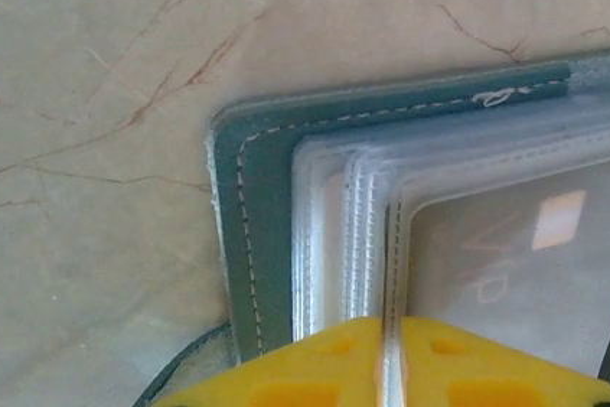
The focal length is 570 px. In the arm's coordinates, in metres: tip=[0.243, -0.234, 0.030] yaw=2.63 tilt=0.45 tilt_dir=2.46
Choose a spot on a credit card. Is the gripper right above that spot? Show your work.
Credit card: pixel (540, 251)
Going straight down, the gripper lands at: (356, 287)
Gap right in the picture ≈ 0.027 m
Gap up in the picture ≈ 0.011 m
Picture right, in the arm's axes = (cos(yaw), sin(yaw)) = (cos(2.63), sin(2.63)) = (-0.872, 0.490)
Picture up, in the arm's axes = (-sin(yaw), cos(yaw)) = (-0.490, -0.872)
Move = gap right × picture right + gap up × picture up = 0.027 × (-0.872, 0.490) + 0.011 × (-0.490, -0.872) = (-0.029, 0.004) m
New position = tip + move = (0.243, -0.234) + (-0.029, 0.004) = (0.214, -0.230) m
Distance to move = √((-0.029)² + 0.004²) = 0.029 m
Lined up (within 0.02 m)? 0.029 ≥ 0.02, so no
